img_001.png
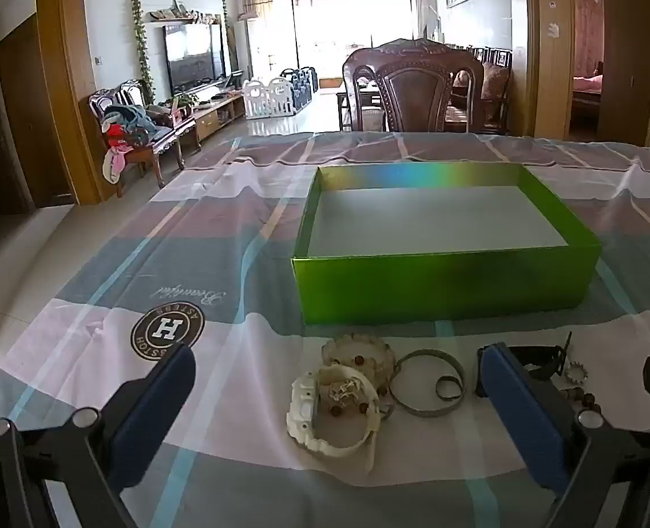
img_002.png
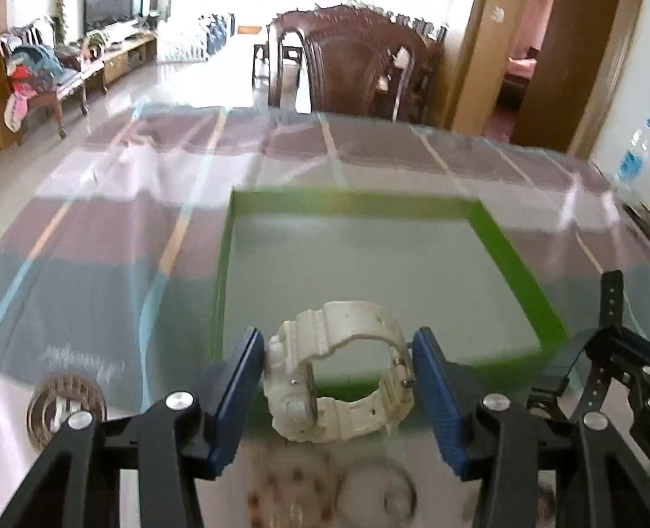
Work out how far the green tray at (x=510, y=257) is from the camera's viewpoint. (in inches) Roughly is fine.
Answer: 13 inches
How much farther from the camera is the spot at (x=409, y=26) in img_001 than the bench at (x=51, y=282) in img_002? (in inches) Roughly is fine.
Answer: 172 inches
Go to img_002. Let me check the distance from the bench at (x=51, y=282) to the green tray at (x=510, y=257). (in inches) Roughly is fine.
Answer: 19 inches
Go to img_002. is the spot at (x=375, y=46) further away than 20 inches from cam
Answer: yes
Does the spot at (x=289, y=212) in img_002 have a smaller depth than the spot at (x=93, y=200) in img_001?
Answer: yes
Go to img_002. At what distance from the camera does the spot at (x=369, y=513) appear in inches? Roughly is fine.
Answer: 8 inches
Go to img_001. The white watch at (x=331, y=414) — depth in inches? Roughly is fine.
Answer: 9 inches
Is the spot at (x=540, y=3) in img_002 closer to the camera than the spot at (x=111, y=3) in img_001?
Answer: no
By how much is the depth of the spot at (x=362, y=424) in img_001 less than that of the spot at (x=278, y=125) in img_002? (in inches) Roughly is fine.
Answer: 16 inches
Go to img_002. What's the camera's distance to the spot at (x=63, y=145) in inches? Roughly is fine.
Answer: 78 inches
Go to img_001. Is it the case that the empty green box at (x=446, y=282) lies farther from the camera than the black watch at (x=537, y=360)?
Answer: yes
